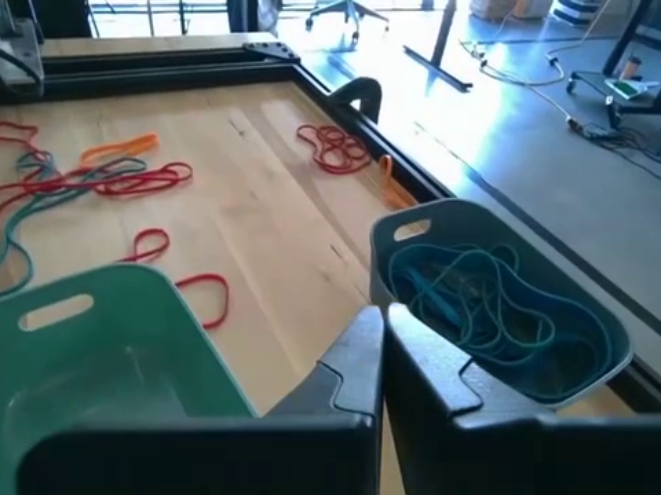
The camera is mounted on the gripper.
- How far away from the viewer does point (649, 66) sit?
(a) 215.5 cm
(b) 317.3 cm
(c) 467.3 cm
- b
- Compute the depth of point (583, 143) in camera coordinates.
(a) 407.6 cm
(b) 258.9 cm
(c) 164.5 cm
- b
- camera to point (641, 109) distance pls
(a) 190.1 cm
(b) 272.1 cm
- b
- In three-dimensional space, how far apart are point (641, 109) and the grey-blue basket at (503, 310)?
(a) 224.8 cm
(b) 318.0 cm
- b
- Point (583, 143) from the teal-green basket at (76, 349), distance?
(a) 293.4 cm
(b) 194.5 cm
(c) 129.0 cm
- a
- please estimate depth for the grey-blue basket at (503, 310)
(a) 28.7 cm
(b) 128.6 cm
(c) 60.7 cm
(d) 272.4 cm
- a
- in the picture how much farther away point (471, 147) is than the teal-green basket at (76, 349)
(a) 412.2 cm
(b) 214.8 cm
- b
